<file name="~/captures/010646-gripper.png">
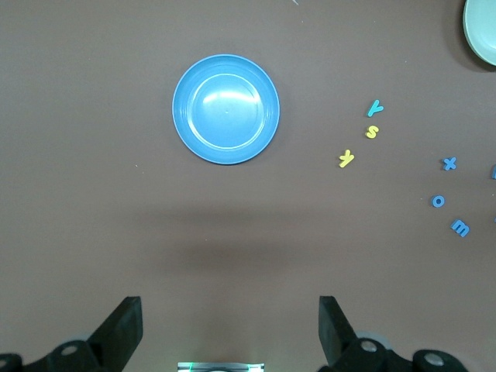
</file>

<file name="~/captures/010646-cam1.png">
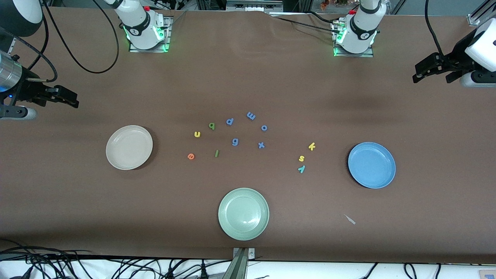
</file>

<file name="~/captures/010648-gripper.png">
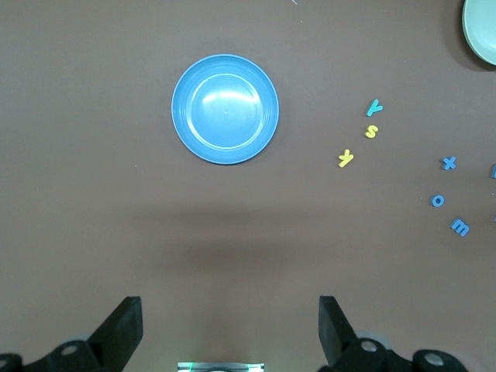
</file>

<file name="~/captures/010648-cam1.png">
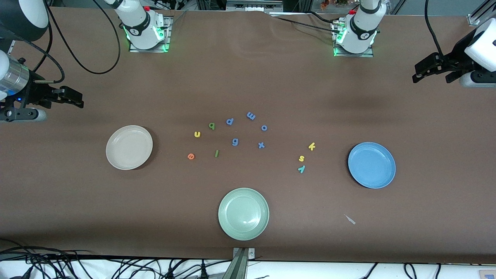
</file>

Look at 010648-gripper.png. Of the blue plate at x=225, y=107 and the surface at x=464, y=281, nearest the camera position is the blue plate at x=225, y=107.
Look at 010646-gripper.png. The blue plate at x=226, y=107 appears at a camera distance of 22.5 in.
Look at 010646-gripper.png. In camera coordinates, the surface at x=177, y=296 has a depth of 25.3 in.
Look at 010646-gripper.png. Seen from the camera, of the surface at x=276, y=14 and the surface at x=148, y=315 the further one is the surface at x=148, y=315.
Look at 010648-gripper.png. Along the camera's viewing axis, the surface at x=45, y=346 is 25.6 in out.
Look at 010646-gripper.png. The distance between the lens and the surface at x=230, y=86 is 22.2 in.
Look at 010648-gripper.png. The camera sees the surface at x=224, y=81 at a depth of 22.1 in.
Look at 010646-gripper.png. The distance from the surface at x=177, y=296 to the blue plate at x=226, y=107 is 16.0 in.
